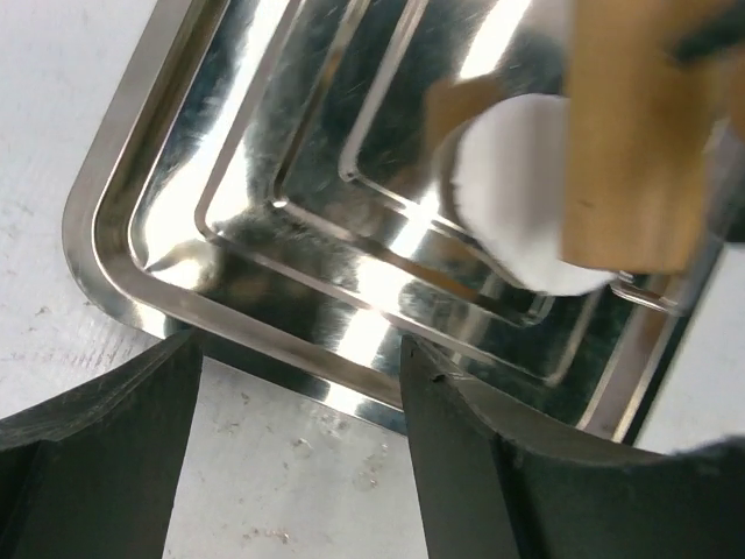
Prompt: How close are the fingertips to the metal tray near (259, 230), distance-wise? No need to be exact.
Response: About 7 centimetres.

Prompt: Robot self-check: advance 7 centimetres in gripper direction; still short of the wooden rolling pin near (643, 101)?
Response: No.

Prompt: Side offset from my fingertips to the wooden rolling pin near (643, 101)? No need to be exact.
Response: Right by 10 centimetres.

